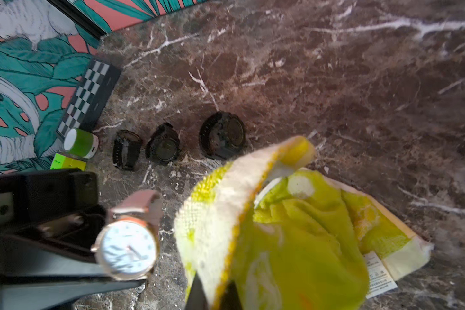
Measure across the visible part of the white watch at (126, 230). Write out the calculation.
Actual span ≈ 2.7 cm
Opposite edges: (108, 221), (158, 246)
Apparent span = √((158 - 108)² + (246 - 221)²) = 56 px
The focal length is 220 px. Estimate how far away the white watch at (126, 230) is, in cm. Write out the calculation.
Depth = focal length · actual span / apparent span = 220 · 2.7 / 56 = 10.6 cm
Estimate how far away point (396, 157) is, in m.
0.24
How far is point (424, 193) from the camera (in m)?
0.22
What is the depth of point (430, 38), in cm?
25.3
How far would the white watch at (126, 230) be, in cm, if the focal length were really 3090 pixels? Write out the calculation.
Depth = focal length · actual span / apparent span = 3090 · 2.7 / 56 = 149.0 cm
